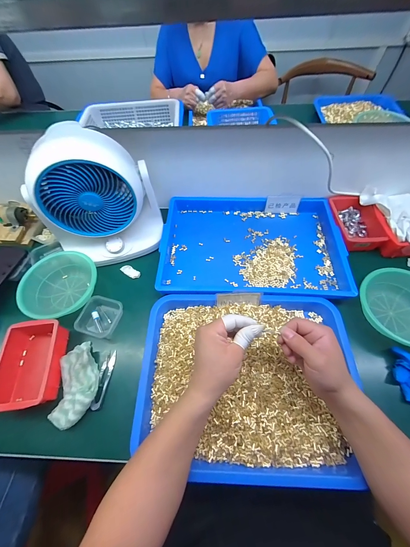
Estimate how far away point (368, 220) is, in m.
0.545
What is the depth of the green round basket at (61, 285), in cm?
51.1
